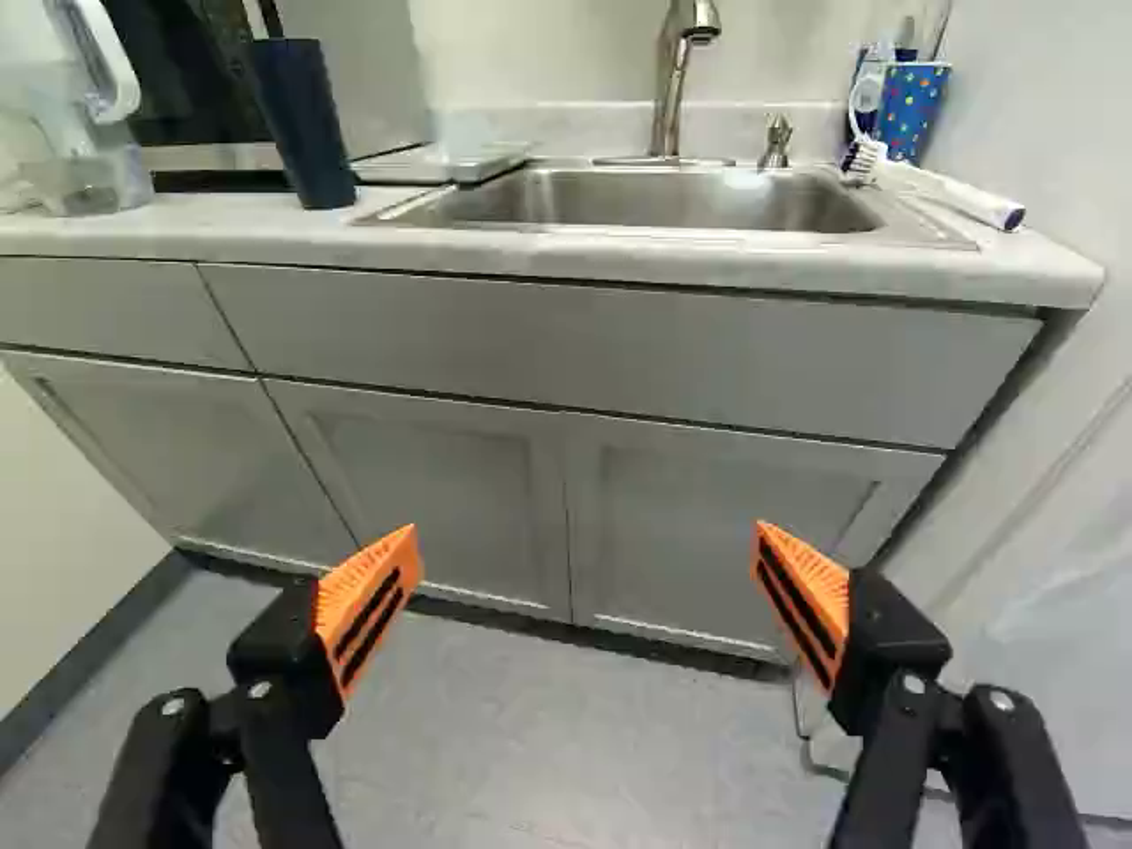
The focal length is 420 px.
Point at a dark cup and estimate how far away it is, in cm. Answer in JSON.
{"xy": [301, 124], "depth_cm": 47.4}
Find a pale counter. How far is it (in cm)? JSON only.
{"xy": [193, 239], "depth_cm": 48.5}
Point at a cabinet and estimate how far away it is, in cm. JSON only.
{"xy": [423, 480], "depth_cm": 69.2}
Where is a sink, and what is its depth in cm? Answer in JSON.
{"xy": [653, 198], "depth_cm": 77.5}
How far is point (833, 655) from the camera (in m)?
0.121
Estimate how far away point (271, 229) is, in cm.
47.3
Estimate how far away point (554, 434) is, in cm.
56.4
